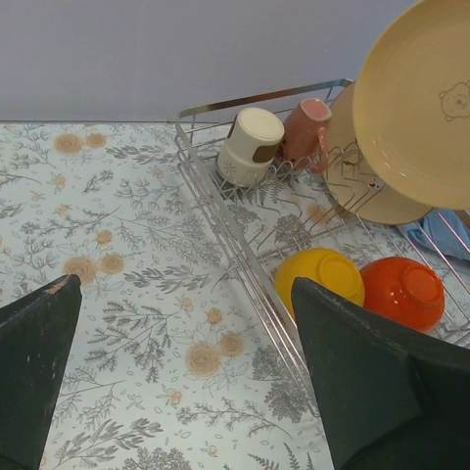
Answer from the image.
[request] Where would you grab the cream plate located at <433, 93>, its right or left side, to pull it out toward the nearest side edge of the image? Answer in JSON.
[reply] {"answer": "right"}
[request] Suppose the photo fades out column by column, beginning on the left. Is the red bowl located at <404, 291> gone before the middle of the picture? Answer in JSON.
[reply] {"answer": "no"}
